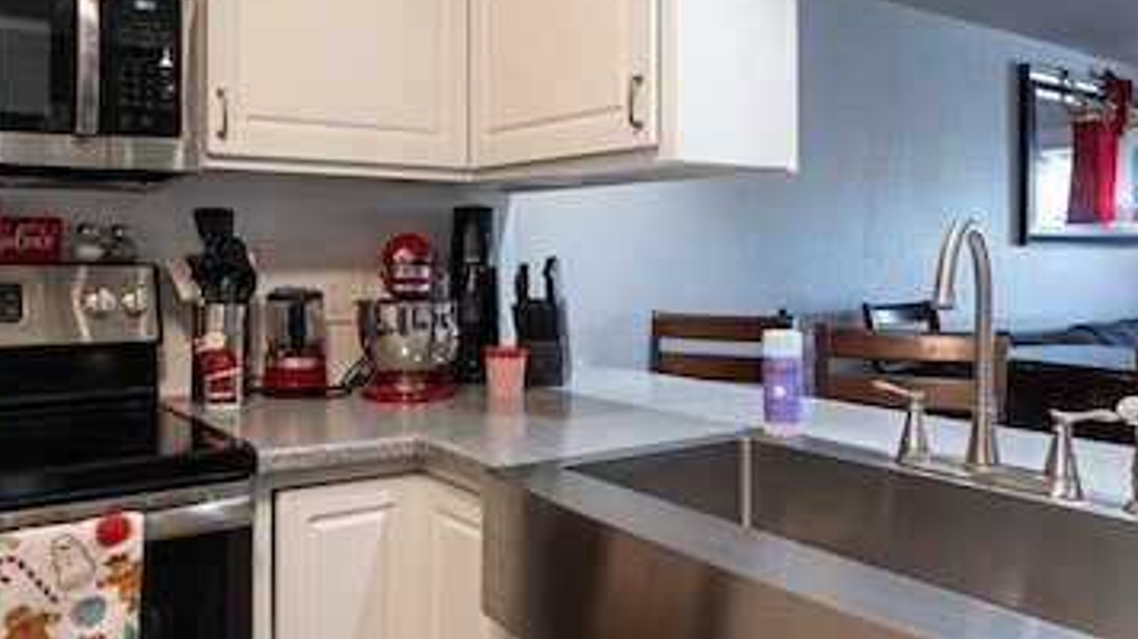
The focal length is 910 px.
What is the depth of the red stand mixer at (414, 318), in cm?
195.7
